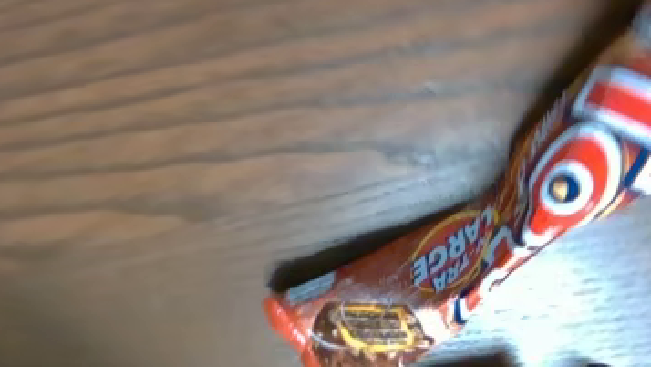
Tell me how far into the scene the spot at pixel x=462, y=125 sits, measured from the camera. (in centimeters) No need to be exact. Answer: around 18 cm
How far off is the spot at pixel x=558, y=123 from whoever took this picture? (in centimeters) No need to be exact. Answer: around 15 cm
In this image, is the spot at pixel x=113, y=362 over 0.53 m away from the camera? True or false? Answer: false
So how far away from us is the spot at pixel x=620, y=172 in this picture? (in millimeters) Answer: around 144 mm
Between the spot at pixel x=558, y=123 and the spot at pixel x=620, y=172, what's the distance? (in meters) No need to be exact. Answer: around 0.02 m
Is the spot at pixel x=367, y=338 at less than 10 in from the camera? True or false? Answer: true
